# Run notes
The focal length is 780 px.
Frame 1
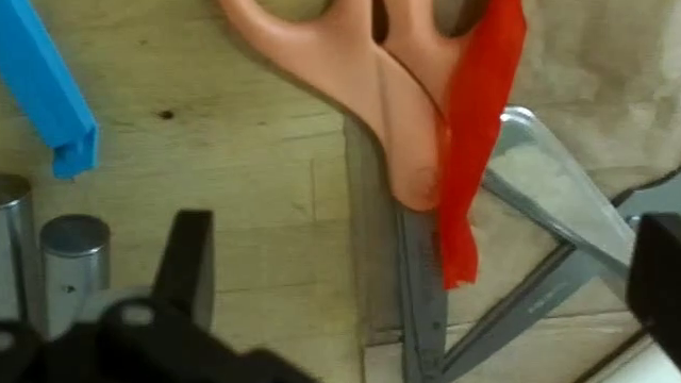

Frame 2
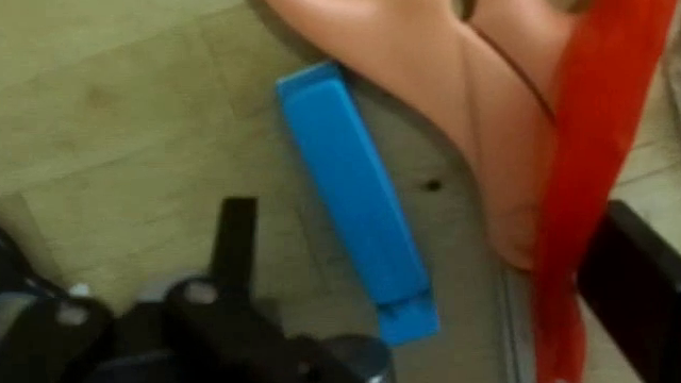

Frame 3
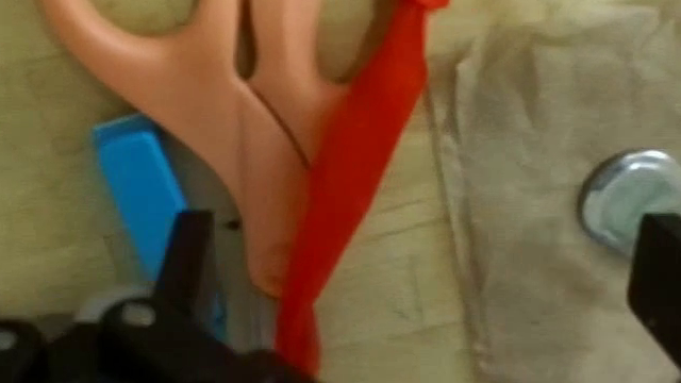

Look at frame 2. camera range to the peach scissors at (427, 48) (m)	0.154
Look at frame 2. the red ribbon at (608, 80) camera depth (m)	0.150
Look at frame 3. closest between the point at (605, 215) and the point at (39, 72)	point at (39, 72)
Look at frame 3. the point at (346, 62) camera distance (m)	0.173
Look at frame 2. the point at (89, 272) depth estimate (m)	0.185
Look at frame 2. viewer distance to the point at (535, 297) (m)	0.171
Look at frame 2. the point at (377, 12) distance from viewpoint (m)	0.153
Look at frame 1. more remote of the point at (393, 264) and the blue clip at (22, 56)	point at (393, 264)
